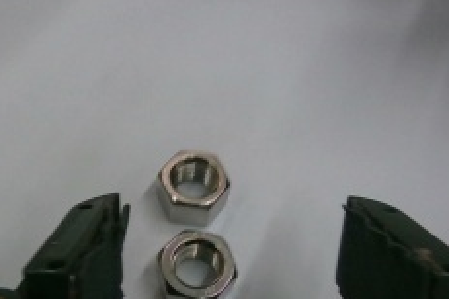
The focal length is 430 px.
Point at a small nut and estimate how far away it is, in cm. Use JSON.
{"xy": [200, 247], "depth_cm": 12.6}
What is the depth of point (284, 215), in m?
0.142
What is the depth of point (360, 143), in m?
0.160
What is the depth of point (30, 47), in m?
0.171
